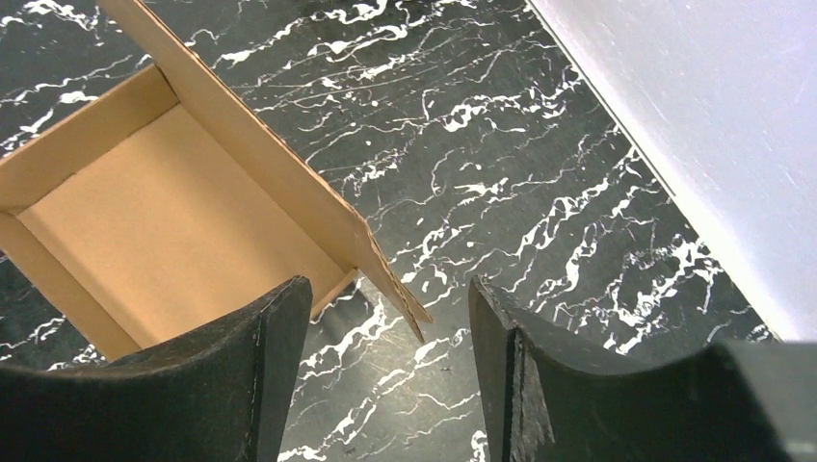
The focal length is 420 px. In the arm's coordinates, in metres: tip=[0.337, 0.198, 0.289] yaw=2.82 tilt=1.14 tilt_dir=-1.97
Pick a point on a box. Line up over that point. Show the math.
Box: at (169, 214)
Spot straight below the gripper: (349, 325)
Error right in the image ≈ -0.176 m
Error up in the image ≈ 0.104 m
Image right, in the arm's axes = (cos(yaw), sin(yaw)) = (cos(2.82), sin(2.82)) = (-0.949, 0.316)
Image up, in the arm's axes = (-sin(yaw), cos(yaw)) = (-0.316, -0.949)
Move = error right * image right + error up * image up = -0.176 * (-0.949, 0.316) + 0.104 * (-0.316, -0.949) = (0.134, -0.154) m
Target = tip + move = (0.337, 0.198) + (0.134, -0.154) = (0.471, 0.044) m
Distance to move = sqrt(0.134^2 + (-0.154)^2) = 0.204 m
Lined up before the move (within 0.02 m)? 0.204 >= 0.02, so no
